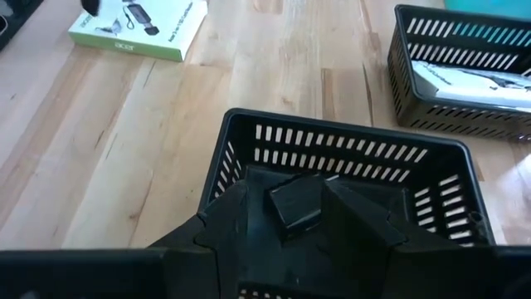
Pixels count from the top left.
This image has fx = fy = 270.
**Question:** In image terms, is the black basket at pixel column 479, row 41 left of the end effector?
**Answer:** No.

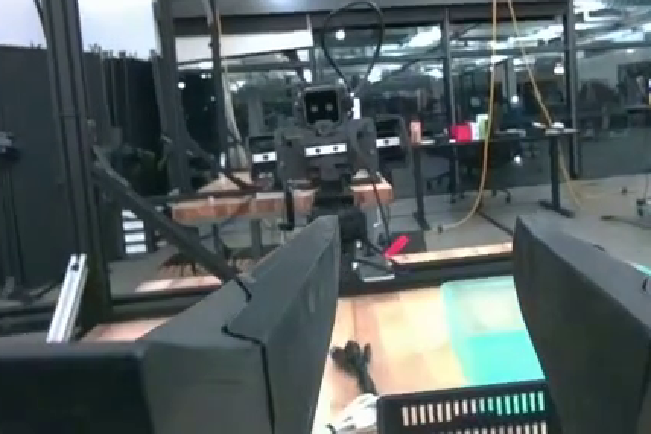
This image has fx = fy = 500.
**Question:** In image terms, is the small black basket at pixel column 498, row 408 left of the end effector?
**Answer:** No.

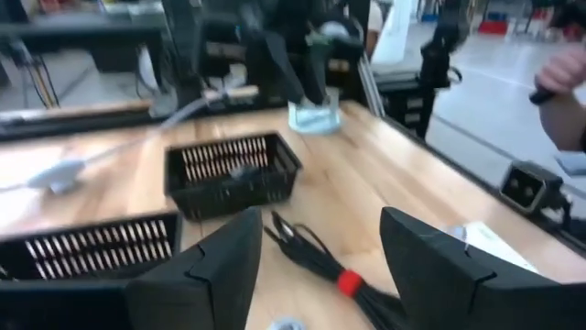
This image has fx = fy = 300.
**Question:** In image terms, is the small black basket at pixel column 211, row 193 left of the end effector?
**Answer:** Yes.

